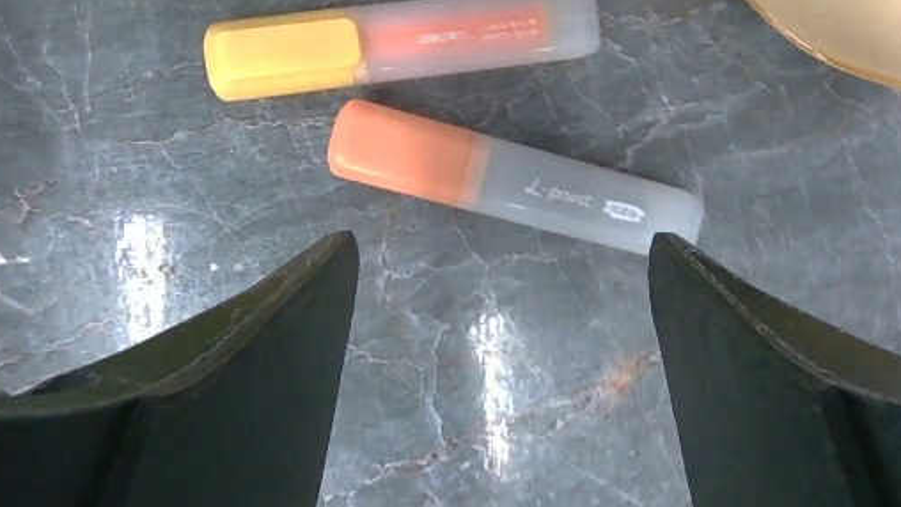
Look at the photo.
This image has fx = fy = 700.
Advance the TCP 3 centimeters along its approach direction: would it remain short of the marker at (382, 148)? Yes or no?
yes
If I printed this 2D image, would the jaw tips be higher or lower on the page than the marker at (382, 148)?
lower
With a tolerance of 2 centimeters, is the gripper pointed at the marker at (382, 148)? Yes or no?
no
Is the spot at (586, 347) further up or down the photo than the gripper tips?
down
